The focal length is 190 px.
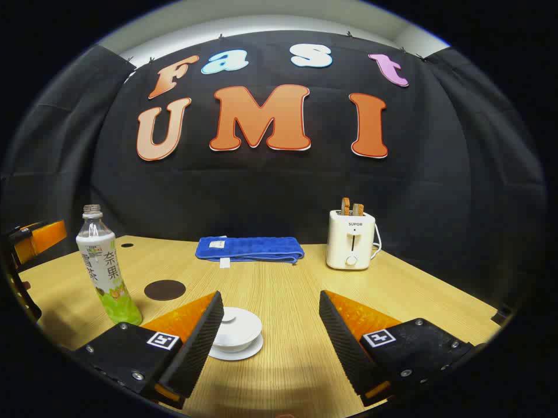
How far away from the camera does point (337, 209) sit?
692 millimetres

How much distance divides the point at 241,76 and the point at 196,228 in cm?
75.7

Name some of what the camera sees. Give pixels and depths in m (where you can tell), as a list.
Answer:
- lidded teacup [237, 331]: 0.162 m
- toaster [351, 240]: 0.453 m
- water bottle [104, 269]

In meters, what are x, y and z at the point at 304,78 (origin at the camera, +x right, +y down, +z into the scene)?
(0.117, -0.604, 0.577)

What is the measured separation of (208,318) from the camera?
0.097 m

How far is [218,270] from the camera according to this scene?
1.486 ft

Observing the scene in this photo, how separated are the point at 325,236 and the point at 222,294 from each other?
0.497 meters

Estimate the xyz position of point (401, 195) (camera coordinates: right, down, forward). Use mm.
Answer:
(515, -68, 655)

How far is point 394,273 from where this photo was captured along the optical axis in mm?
398

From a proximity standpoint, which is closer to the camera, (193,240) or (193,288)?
(193,288)

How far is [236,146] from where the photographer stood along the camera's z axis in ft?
2.113

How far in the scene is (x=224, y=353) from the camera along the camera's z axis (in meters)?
0.149

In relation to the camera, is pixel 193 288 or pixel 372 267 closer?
pixel 193 288

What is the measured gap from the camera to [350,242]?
0.455 m

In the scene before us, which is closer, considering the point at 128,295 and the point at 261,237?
the point at 128,295

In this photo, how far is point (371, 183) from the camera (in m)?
0.658

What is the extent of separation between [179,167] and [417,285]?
88.6 cm

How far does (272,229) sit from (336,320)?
624mm
